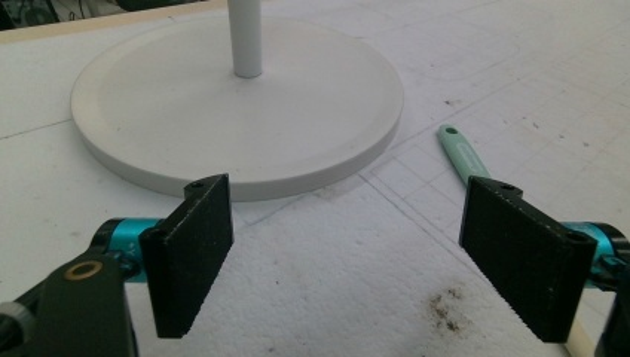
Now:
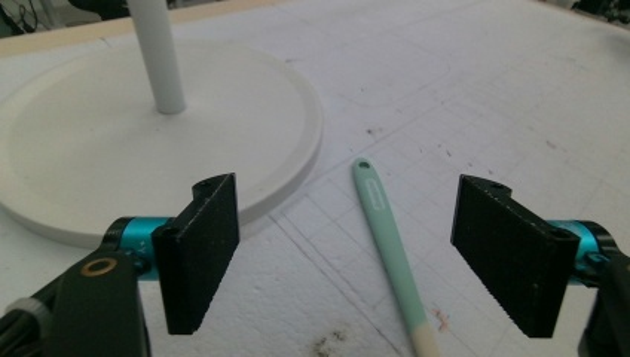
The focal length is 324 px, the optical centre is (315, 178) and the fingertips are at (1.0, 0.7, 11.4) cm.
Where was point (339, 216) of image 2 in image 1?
[432, 178]
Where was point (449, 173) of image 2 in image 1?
[540, 143]
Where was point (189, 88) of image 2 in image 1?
[262, 57]
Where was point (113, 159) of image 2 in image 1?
[197, 116]
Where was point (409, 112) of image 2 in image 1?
[485, 86]
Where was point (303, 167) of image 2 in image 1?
[388, 132]
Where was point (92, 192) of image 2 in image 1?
[181, 143]
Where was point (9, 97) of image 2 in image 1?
[92, 61]
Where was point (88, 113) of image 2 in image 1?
[167, 76]
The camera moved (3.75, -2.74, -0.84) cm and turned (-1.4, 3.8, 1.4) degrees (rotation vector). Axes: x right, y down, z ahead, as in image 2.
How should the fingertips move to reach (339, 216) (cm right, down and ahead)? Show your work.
In image 1: (432, 178)
Lens distortion: small
Corrected for the turn = (432, 178) rotated by (1.4, -3.8, -1.4) degrees = (408, 168)
Disparity in x = 408 - 339 = 69 px
Pixels from centre = 408 - 315 = 93 px
Depth = (focal length * move right - pixels from centre * move ahead) / disparity = (324 * 3.75 - 93 * (-0.84)) / 69 = (1215 - (-78.12)) / 69 = 1293.12 / 69 = 18.7 cm
Right of the camera = (x - centre x) * depth / focal length = (339 - 315) * 18.7 / 324 = 1.4 cm
Down from the camera = (y - centre y) * depth / focal length = (216 - 178) * 18.7 / 324 = 2.2 cm
Offset = (right, down, depth) - fingertips = (1.4, 2.2, 18.7) - (1.0, 0.7, 11.4) = (0.4, 1.5, 7.3) cm
If I closed now, would that point be between the fingertips? no
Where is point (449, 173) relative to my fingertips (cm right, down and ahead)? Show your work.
In image 1: (540, 143)
Lens distortion: small
Corrected for the turn = (540, 143) rotated by (1.4, -3.8, -1.4) degrees = (509, 132)
Disparity in x = 509 - 449 = 60 px
Pixels from centre = 509 - 315 = 194 px
Depth = (focal length * move right - pixels from centre * move ahead) / disparity = (324 * 3.75 - 194 * (-0.84)) / 60 = (1215 - (-162.96)) / 60 = 1377.96 / 60 = 23.0 cm
Right of the camera = (x - centre x) * depth / focal length = (449 - 315) * 23.0 / 324 = 9.5 cm
Down from the camera = (y - centre y) * depth / focal length = (173 - 178) * 23.0 / 324 = -0.4 cm
Offset = (right, down, depth) - fingertips = (9.5, -0.4, 23.0) - (1.0, 0.7, 11.4) = (8.5, -1.1, 11.6) cm
If I closed now, would that point be between the fingertips? no
